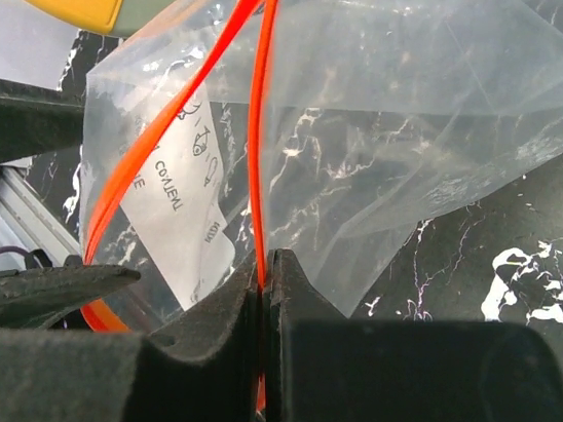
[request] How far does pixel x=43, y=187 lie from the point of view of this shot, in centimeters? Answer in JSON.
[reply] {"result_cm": 58.7}
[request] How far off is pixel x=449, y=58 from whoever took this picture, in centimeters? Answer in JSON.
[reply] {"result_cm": 29.1}
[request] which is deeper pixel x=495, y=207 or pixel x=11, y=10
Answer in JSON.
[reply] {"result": "pixel x=11, y=10"}
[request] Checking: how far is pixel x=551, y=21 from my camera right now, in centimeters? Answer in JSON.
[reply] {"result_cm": 27.1}
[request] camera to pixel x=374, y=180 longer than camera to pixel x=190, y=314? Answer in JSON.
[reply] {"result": true}
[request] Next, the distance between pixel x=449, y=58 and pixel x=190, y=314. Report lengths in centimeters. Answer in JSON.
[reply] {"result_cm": 27.0}
